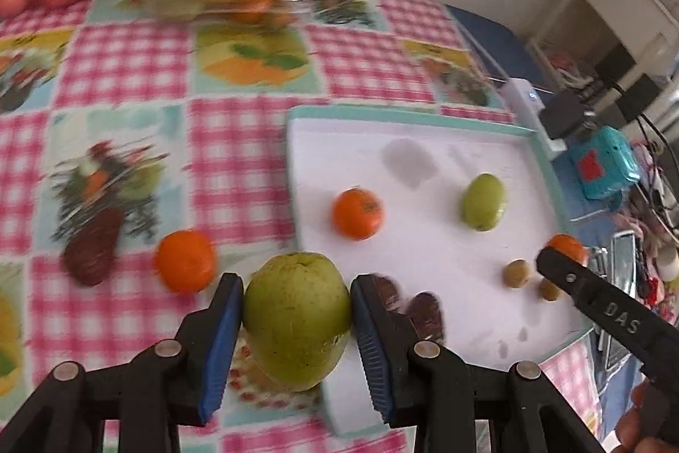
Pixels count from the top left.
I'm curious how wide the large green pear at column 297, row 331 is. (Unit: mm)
37 mm
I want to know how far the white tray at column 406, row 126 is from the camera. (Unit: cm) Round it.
29 cm
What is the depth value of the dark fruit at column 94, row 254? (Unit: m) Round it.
0.18 m
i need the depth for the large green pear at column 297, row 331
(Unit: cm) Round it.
10 cm
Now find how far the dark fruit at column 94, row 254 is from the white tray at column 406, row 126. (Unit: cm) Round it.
26 cm
